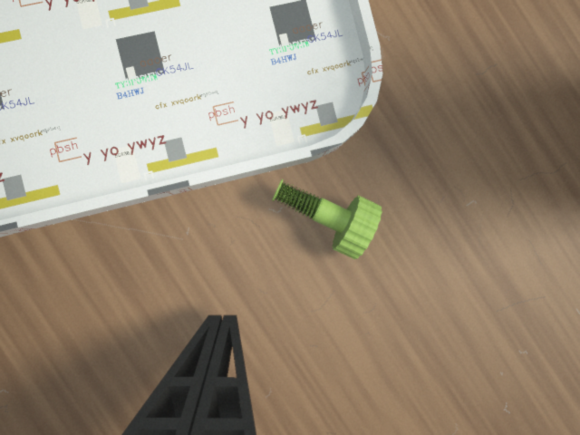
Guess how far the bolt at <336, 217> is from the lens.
120 mm

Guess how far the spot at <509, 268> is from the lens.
137 mm

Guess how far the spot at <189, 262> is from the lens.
129 mm

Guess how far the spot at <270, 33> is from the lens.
130 mm

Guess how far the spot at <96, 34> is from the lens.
126 mm

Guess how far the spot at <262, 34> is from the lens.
130 mm

